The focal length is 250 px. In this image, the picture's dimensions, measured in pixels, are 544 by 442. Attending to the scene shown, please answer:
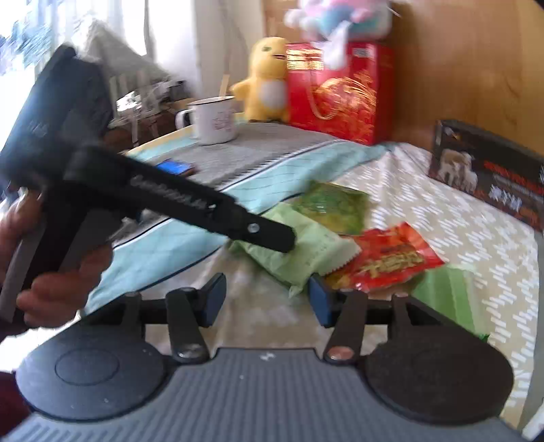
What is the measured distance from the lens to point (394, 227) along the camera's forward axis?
198 mm

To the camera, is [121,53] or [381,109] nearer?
[381,109]

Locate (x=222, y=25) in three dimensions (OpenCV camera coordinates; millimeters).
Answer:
(-134, -614, 630)

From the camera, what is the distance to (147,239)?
226 mm

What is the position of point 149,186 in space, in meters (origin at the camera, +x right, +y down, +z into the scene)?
(-0.048, -0.013, 0.098)

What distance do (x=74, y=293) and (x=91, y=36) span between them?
2.377 ft

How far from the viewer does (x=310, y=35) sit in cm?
39.9

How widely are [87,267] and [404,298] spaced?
0.539ft

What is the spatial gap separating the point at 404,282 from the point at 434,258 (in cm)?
2.9

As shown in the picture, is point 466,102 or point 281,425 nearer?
point 281,425

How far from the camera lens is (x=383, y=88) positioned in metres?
0.378

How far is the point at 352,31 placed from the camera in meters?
0.318

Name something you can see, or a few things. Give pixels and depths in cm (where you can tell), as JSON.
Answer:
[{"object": "phone", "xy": [173, 167]}, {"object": "bright green packet", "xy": [449, 292], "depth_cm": 11.9}, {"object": "pale green packet", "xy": [299, 252], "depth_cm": 16.4}, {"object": "red packet", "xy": [388, 258], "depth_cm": 16.0}, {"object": "black open box", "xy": [490, 177]}, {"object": "dark green packet", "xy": [337, 207], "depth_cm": 22.8}]

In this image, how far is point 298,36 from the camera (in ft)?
1.680

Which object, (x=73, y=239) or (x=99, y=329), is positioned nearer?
(x=99, y=329)

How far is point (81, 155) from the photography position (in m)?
0.079

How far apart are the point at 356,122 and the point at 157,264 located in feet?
1.323

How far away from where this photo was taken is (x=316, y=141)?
418 millimetres
